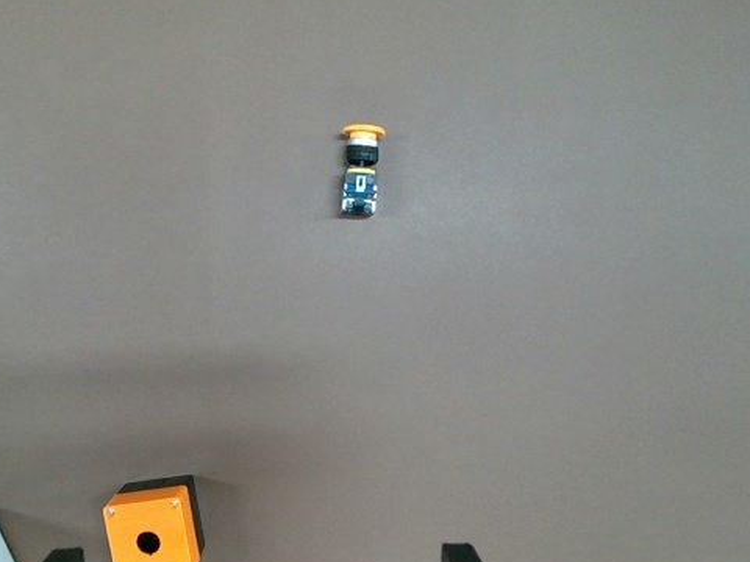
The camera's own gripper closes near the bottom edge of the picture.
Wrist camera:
Q: how much do we shift the wrist sideways to center the fingers on the orange box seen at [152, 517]
A) 4.8 inches right B) 4.8 inches left
A: B
Q: Tell me how much farther the gripper must advance to line up with the orange box.
A) 14.5 inches B) 10.1 inches
A: A
